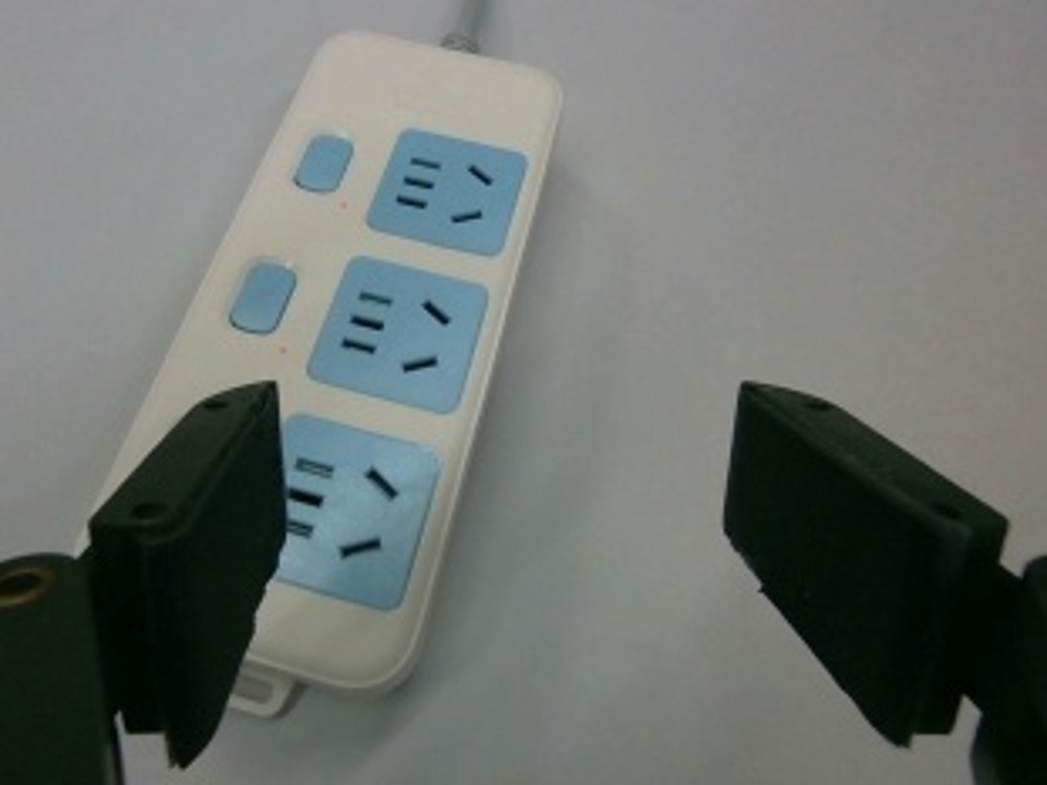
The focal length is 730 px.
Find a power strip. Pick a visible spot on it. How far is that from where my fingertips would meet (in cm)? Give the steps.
Where the fingertips would meet: pixel (514, 422), depth ≈ 11.2 cm
Power strip: pixel (355, 288), depth ≈ 16.9 cm
Ahead = object depth - fingertip depth = 16.9 - 11.2 = 5.7 cm
Right of the fingertips ≈ -3.1 cm
Down from the fingertips ≈ -2.8 cm
Straight-line distance = √(ahead² + right² + down²) = √(5.7² + (-3.1)² + (-2.8)²) = 7.1 cm
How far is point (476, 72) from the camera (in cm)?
20.1
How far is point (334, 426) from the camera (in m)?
0.15
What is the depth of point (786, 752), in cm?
15.6
